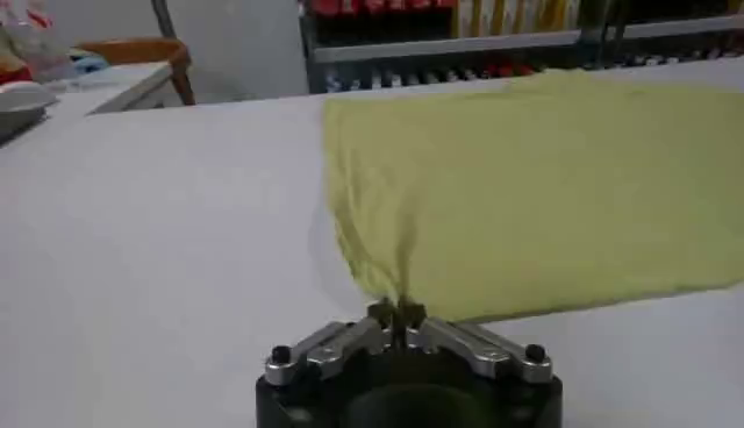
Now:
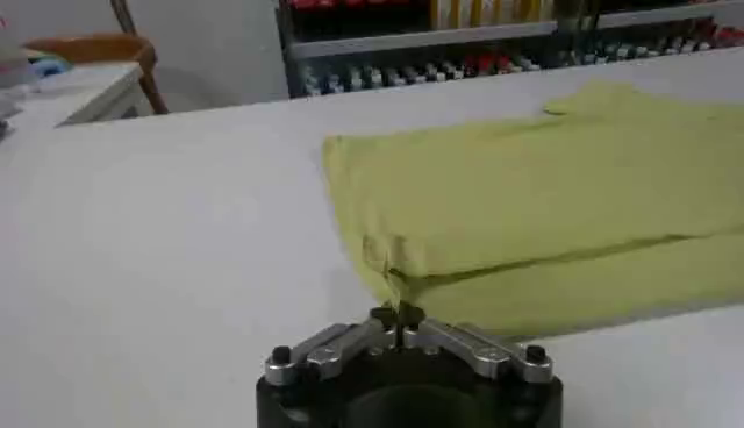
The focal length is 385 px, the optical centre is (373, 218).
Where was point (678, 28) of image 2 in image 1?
[715, 41]
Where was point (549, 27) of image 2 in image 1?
[572, 37]
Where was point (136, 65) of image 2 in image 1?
[167, 64]
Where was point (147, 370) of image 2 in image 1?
[123, 313]
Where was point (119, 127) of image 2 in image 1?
[142, 116]
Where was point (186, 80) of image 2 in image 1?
[218, 82]
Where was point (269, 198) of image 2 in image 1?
[259, 180]
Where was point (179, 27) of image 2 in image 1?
[214, 32]
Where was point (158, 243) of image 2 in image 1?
[154, 214]
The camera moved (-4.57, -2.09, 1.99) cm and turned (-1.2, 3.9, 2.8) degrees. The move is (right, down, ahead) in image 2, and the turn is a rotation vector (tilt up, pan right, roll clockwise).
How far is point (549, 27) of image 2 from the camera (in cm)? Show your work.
Match in image 1: (572, 37)
Lens distortion: small
Without the rotation = (572, 37) rotated by (1.2, -3.9, -2.8) degrees = (533, 24)
Disparity in x = 533 - 549 = -16 px
Pixels from centre = 533 - 373 = 160 px
Depth = (focal length * move right - pixels from centre * move ahead) / disparity = (385 * (-4.57) - 160 * 1.99) / (-16) = (-1759.45 - 318.4) / (-16) = -2077.85 / (-16) = 129.9 cm
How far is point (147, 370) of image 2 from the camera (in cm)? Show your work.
Match in image 1: (123, 313)
Lens distortion: small
Without the rotation = (123, 313) rotated by (1.2, -3.9, -2.8) degrees = (91, 322)
Disparity in x = 91 - 147 = -56 px
Pixels from centre = 91 - 373 = -282 px
Depth = (focal length * move right - pixels from centre * move ahead) / disparity = (385 * (-4.57) - (-282) * 1.99) / (-56) = (-1759.45 - (-561.18)) / (-56) = -1198.27 / (-56) = 21.4 cm
